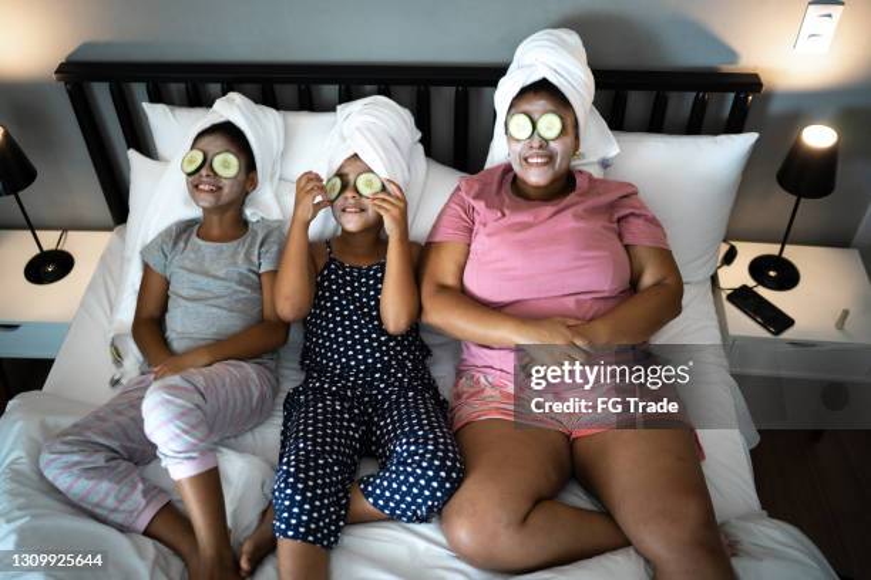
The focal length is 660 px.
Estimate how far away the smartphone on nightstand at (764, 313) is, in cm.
187.6
